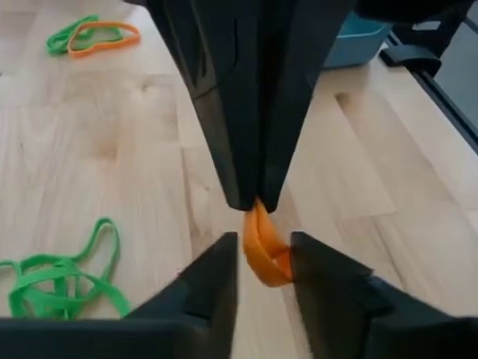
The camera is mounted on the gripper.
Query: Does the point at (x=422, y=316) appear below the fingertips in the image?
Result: Yes
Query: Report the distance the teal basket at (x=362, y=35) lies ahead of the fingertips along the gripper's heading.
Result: About 23.3 cm
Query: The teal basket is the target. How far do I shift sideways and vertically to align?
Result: Right: 10.3 cm, up: 8.4 cm
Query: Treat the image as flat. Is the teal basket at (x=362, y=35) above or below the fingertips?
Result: Above
